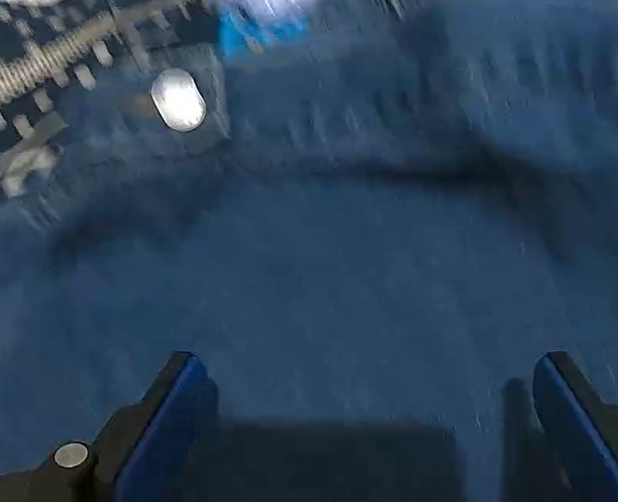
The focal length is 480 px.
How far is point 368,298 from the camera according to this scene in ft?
0.498

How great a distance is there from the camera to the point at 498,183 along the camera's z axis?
162 millimetres

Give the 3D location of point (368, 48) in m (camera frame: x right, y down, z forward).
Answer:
(0.022, -0.080, 0.173)

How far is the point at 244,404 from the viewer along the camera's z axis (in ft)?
0.462

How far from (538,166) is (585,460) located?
0.116 meters

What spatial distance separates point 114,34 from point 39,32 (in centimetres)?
5.2

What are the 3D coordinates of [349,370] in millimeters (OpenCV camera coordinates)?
(12, 37, 142)

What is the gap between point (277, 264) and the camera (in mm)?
162

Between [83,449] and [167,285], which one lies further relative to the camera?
[167,285]

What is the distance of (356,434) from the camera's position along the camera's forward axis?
0.132 meters

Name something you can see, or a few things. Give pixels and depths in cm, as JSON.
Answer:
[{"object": "half-folded blue denim jacket", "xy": [370, 275], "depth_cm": 15.5}]

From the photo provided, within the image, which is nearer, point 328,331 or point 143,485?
point 143,485

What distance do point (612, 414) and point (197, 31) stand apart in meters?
0.249

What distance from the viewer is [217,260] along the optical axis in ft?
0.537

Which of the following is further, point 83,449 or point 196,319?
point 196,319

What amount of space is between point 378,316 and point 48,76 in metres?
0.205

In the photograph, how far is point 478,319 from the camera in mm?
144

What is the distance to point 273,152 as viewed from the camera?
172 mm
